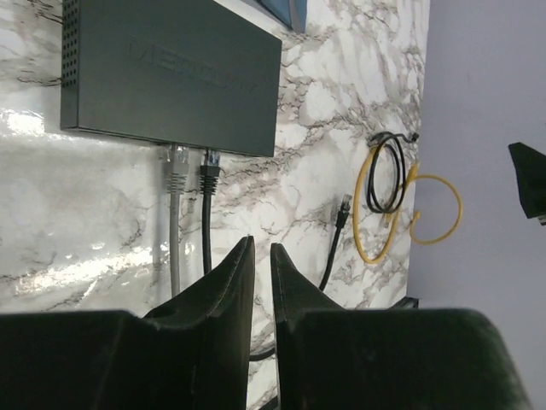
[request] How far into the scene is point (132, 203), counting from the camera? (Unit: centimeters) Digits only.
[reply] 22.2
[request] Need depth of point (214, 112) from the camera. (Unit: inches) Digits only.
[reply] 9.3
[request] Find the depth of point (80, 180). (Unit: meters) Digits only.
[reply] 0.196
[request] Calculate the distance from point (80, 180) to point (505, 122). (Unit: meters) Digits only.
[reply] 0.708
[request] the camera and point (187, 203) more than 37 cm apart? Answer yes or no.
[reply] no
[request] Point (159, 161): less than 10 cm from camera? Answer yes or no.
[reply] no
